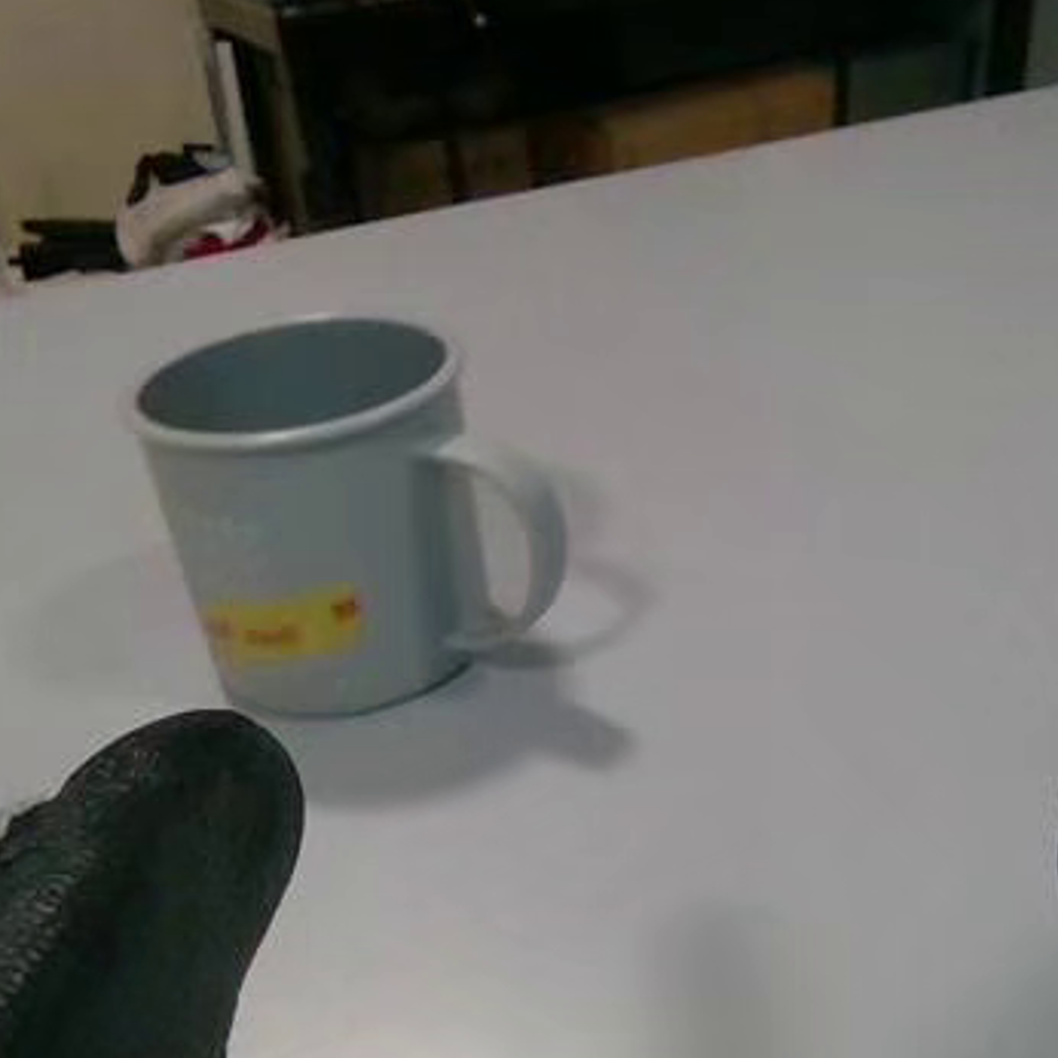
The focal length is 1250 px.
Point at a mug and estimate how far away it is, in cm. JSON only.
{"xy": [316, 509], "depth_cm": 26.8}
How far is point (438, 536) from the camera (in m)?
0.286
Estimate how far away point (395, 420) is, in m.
0.264
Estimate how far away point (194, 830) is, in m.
0.080
